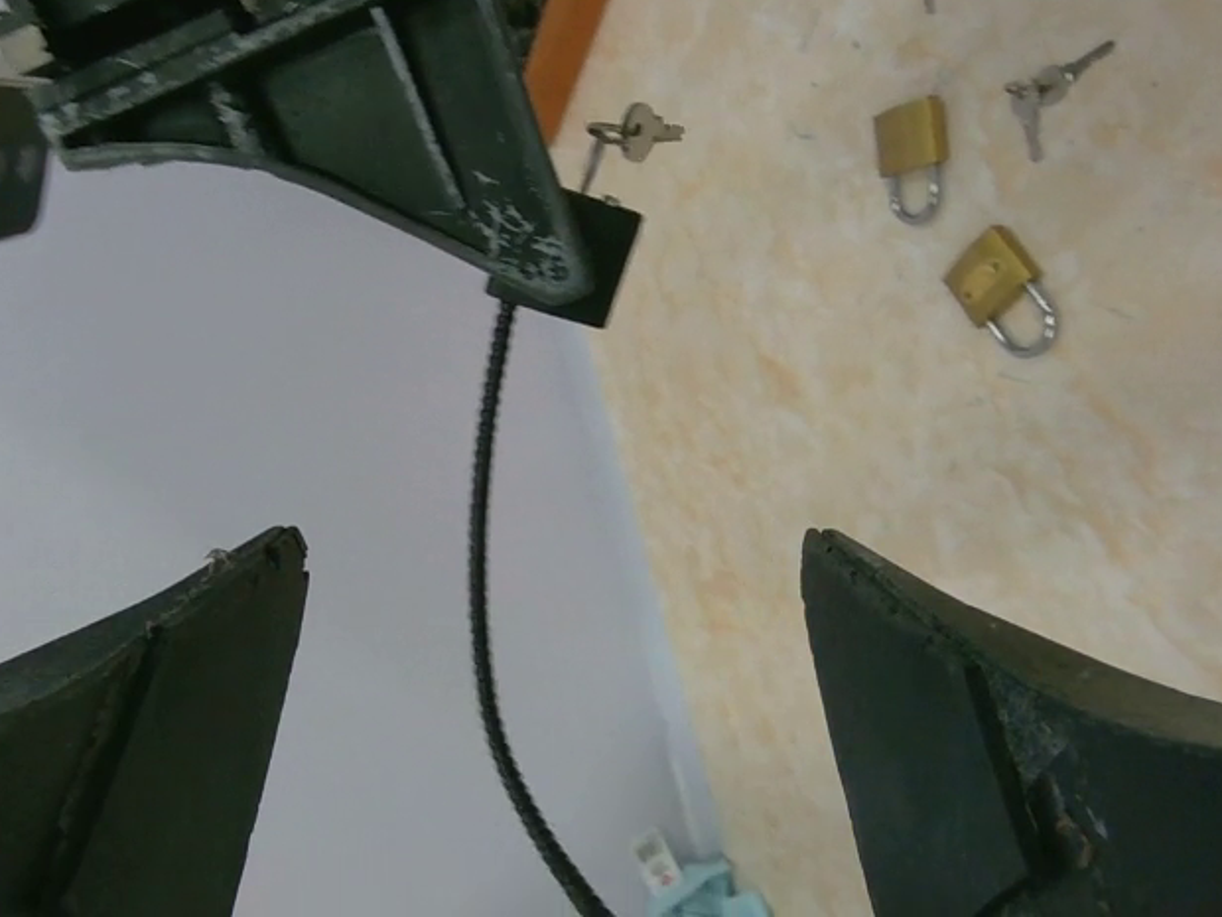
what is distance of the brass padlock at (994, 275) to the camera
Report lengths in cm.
38.2 centimeters.

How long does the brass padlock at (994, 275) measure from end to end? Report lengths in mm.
59 millimeters.

